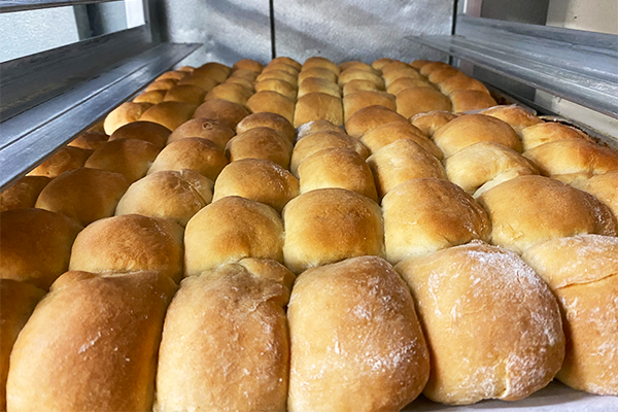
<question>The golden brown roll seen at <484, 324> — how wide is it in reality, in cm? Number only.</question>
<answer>6.5</answer>
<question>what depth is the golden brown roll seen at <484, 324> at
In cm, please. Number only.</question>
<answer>23.7</answer>
